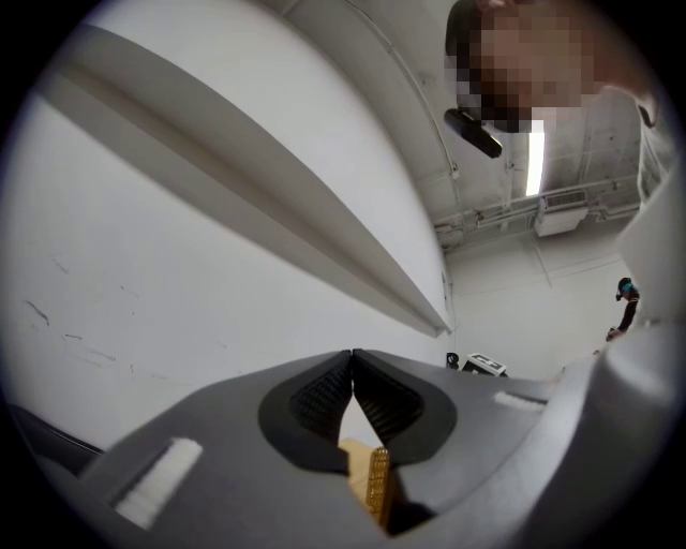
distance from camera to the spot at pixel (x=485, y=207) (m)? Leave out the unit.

1.845

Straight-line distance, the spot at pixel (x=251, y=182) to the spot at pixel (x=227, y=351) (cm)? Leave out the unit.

43.1

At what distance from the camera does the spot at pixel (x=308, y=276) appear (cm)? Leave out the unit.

50.1

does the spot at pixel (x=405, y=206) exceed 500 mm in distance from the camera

yes

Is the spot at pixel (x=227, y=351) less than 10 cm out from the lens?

no

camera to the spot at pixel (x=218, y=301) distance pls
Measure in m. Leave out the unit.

0.284

